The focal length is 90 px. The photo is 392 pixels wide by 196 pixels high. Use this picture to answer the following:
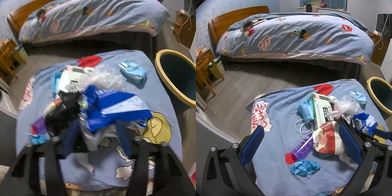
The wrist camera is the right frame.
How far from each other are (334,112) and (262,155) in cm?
25.8

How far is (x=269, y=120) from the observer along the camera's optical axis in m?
0.31

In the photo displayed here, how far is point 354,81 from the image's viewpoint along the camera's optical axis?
1.309ft

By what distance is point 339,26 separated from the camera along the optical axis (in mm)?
404

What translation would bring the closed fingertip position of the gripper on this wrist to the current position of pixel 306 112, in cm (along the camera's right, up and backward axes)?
(2.8, -0.7, -14.8)

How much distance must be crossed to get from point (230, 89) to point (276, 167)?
3.023 feet

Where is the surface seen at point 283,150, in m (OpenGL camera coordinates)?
(-0.033, -0.154, -0.240)

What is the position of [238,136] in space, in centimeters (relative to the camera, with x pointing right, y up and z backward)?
(-38.3, -25.6, -50.5)

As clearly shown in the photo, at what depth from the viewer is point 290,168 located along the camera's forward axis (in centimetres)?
20.2

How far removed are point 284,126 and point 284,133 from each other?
0.02 metres

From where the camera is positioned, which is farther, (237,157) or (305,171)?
(305,171)

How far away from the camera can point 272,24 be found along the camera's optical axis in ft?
1.95

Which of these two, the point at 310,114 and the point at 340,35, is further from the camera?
the point at 340,35

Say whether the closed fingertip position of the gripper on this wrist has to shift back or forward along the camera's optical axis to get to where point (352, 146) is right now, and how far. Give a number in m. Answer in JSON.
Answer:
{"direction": "back", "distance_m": 0.061}

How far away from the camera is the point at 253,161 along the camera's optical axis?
0.711 ft

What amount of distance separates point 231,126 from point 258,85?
17.05 inches

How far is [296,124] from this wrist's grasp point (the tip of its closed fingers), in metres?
0.18

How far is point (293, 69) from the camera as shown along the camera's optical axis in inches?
34.93

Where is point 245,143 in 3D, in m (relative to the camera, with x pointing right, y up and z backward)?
(-0.048, -0.044, -0.074)

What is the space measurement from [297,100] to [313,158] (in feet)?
0.71

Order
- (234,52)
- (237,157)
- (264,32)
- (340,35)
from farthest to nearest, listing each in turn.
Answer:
(234,52) → (264,32) → (340,35) → (237,157)

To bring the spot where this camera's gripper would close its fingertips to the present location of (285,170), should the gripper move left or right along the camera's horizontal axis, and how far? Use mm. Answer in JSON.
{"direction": "left", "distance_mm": 38}

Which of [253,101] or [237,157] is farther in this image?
[253,101]

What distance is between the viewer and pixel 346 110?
0.818 feet

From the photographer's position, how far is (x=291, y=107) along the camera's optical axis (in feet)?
1.11

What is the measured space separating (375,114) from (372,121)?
4.89 inches

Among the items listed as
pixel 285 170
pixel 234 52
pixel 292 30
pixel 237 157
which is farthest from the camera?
pixel 234 52
